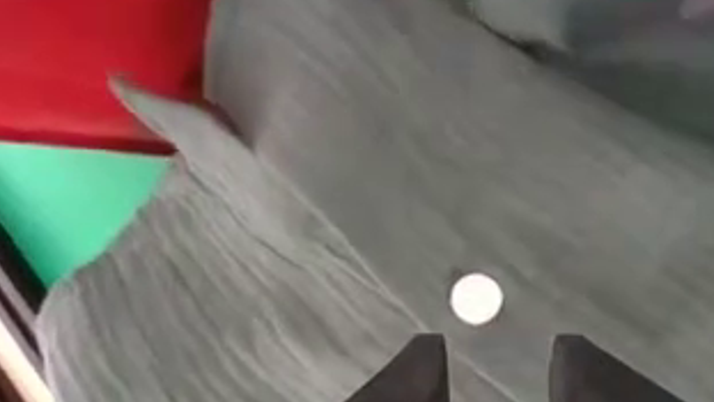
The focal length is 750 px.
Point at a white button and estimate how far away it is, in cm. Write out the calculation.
Pixel: (474, 299)
Edge pixels: (456, 280), (495, 319)
Apparent size = √((495 − 456)² + (319 − 280)²) = 55 px
Actual size ≈ 1.2 cm
Depth = focal length × actual size / apparent size = 750 × 1.2 / 55 = 16.4 cm
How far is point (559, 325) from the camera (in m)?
0.17
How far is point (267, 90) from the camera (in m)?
0.19
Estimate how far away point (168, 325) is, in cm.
21.7
